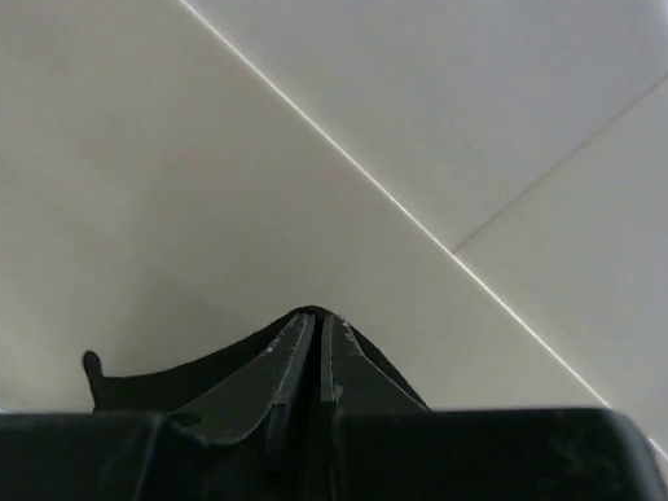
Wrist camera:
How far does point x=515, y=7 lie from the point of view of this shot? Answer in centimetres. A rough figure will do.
~50 cm.
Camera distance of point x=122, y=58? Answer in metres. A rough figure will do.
~0.46 m.
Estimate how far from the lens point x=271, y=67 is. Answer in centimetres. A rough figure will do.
~49 cm.
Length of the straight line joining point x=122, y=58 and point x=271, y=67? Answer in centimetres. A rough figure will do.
~14 cm.
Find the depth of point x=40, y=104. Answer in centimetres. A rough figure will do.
~47 cm.
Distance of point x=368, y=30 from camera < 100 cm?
Yes.
